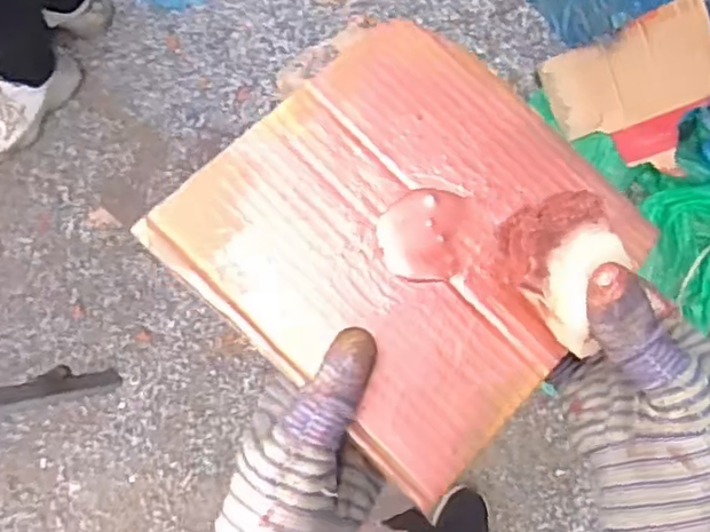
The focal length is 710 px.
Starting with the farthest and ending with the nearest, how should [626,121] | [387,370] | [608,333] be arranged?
[626,121] > [387,370] > [608,333]

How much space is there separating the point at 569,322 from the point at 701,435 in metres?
0.07

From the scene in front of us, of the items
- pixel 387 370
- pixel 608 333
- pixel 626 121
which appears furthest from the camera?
pixel 626 121

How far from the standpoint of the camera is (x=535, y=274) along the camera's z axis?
27.8cm

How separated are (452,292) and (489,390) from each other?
0.05m

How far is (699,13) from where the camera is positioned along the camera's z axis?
1059 millimetres

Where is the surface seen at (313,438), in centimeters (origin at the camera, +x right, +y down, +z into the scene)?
(-1.6, 7.0, 29.3)

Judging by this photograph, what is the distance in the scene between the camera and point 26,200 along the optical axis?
132.5 cm

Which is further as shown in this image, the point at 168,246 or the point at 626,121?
the point at 626,121

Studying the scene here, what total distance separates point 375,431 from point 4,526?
1.12 meters

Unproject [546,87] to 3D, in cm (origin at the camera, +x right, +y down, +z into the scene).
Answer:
(34.7, -32.1, 124.7)

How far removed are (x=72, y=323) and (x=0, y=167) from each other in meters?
0.32

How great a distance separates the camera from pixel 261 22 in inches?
54.55

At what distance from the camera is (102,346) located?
1.26 metres

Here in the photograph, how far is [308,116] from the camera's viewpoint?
346mm

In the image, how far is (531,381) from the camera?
1.069 feet

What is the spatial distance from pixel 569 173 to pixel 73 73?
1233mm

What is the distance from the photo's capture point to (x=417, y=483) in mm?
313

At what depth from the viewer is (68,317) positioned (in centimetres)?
127.3

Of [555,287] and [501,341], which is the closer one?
[555,287]

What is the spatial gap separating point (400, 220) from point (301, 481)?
12.5 cm

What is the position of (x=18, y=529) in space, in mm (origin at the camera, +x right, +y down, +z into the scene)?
(-535, 424, 1215)

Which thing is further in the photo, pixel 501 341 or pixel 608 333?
pixel 501 341
